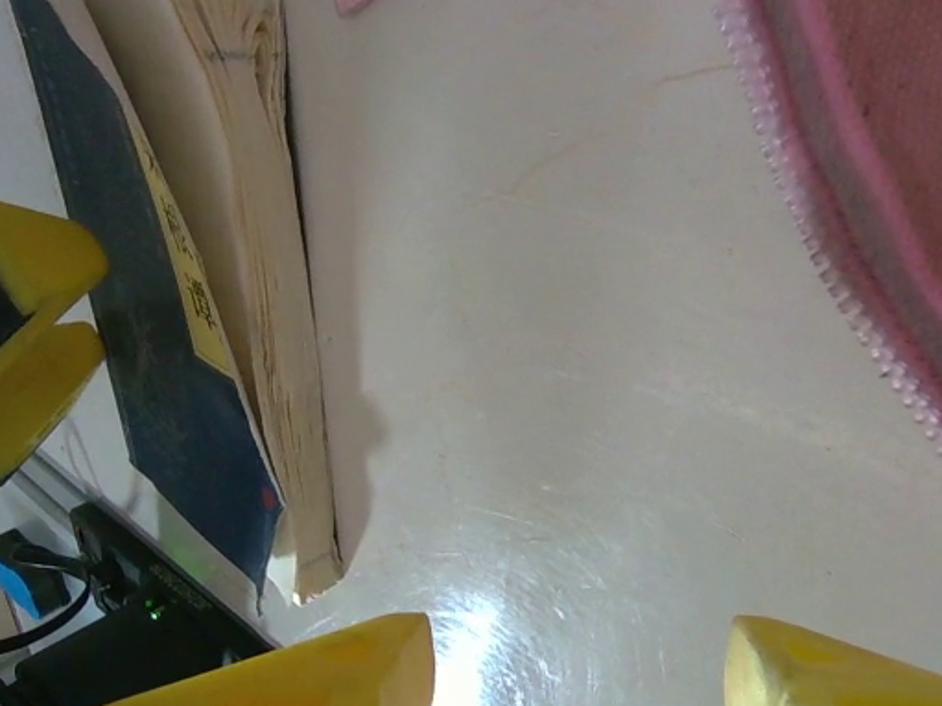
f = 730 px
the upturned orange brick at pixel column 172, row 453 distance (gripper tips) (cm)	Not in view.
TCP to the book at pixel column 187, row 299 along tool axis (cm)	13.8
